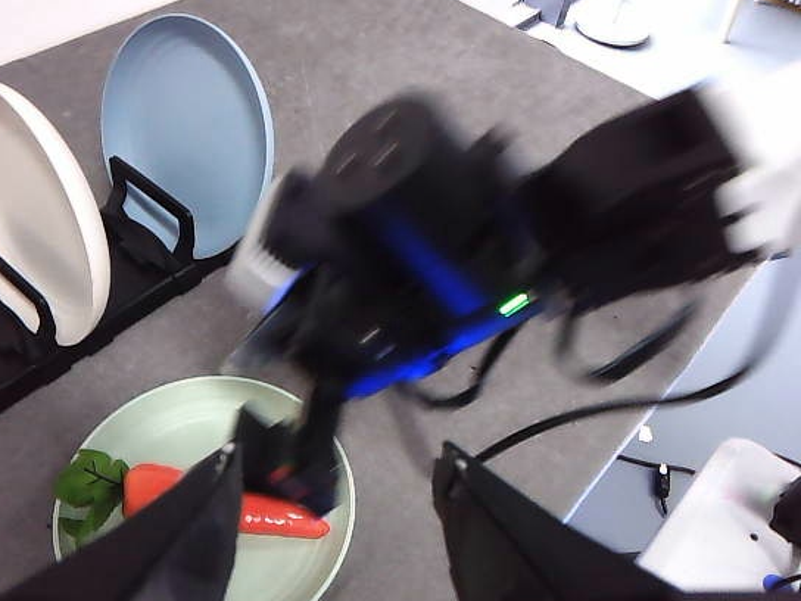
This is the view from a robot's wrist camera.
<question>In 3D, how far are the fingertips from the carrot at (265, 514), in inches? Format: JSON</question>
<answer>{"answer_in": 13.6}</answer>
